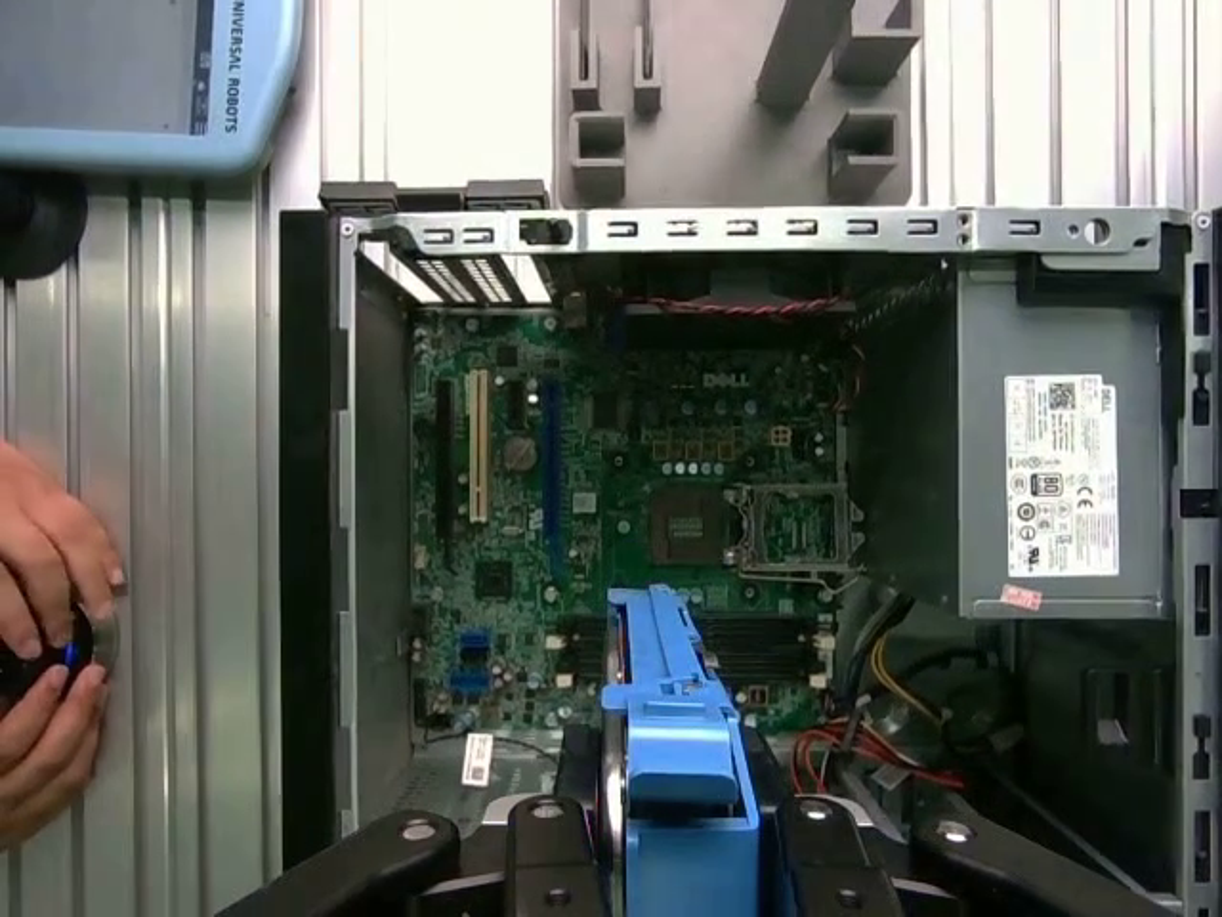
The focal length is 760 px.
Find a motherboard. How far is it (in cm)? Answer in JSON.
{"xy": [592, 457], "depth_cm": 43.3}
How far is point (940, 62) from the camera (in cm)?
44.9
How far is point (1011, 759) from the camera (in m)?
0.423
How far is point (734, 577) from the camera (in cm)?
43.0
